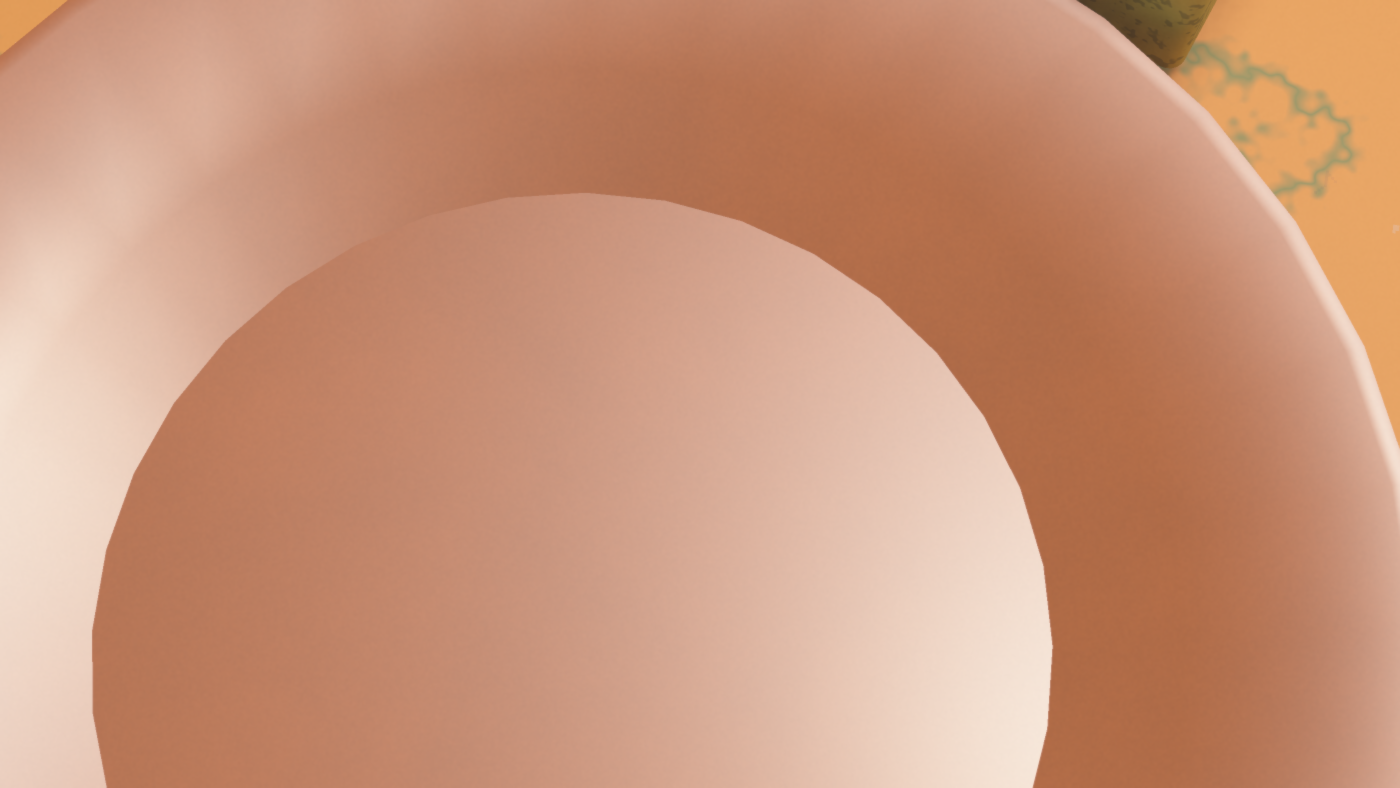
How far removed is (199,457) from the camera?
1.413 feet

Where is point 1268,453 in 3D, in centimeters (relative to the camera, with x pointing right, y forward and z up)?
(8.5, 42.1, -0.9)

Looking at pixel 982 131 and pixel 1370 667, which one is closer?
pixel 1370 667

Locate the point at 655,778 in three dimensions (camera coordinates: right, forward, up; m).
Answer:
(-0.007, 0.416, -0.057)

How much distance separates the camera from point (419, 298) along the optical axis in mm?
439

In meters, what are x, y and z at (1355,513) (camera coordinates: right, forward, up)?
(0.097, 0.414, -0.018)

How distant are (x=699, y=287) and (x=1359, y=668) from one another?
11.6cm

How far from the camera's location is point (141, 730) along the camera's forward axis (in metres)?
0.418

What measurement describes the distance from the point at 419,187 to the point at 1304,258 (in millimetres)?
138

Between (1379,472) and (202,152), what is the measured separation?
0.186m

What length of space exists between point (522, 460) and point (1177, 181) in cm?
10.9

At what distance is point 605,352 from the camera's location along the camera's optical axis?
1.433ft

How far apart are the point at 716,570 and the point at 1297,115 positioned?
0.122 meters

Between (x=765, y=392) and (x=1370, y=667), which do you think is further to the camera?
(x=765, y=392)

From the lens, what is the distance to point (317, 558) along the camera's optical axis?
426mm

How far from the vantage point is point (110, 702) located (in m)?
0.419

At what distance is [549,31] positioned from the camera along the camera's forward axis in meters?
0.445

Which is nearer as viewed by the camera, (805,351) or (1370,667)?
(1370,667)

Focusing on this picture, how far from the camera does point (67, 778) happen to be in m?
0.414

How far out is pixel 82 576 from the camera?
42.4cm

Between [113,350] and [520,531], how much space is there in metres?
0.069
